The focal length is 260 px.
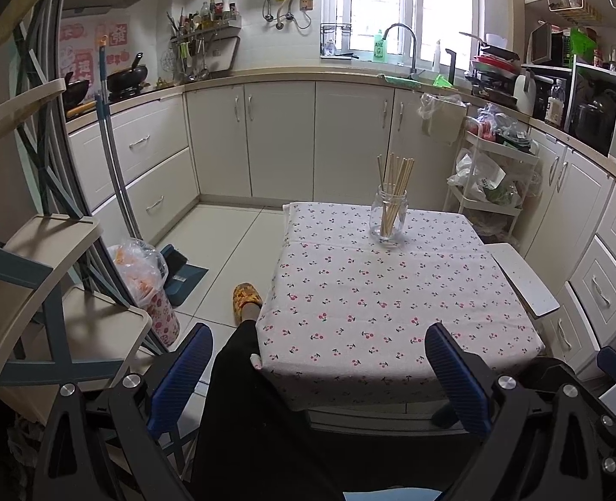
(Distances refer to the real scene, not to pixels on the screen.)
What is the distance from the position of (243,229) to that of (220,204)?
0.342m

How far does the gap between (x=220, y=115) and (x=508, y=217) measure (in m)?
1.637

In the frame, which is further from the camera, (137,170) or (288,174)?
(288,174)

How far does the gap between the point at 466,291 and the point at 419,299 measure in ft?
0.381

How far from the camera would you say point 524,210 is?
98.2cm

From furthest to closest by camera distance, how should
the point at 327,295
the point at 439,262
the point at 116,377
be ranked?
the point at 439,262 > the point at 327,295 > the point at 116,377

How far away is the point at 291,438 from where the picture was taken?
303 millimetres

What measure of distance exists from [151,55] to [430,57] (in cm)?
199.6

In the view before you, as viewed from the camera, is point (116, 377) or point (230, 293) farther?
point (230, 293)

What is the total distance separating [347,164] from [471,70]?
3.986 ft

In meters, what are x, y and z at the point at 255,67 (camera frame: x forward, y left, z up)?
(1.495, 0.374, 1.273)

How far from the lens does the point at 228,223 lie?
57.07 inches

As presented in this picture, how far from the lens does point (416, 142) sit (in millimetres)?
1131

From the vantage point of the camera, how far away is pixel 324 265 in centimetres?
53.7

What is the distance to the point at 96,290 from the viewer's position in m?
0.357

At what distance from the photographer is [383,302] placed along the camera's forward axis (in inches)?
18.03

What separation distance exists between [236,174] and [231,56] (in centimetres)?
88.5

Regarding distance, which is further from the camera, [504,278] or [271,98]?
[271,98]

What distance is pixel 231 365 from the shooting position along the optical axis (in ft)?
1.178

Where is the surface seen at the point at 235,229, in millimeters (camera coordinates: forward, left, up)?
(1410, 398, 117)

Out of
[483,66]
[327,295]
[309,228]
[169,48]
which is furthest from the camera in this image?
[169,48]

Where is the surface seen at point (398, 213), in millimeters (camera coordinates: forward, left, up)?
(566, -203, 84)

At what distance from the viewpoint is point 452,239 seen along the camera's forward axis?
613 millimetres
